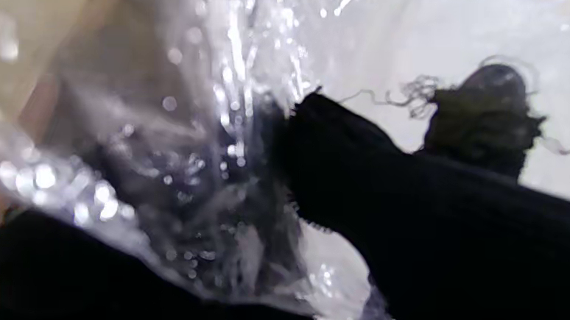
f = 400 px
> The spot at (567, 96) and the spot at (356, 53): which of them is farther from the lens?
the spot at (567, 96)
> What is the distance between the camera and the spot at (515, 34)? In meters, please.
0.802 m
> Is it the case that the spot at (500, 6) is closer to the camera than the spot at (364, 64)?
no
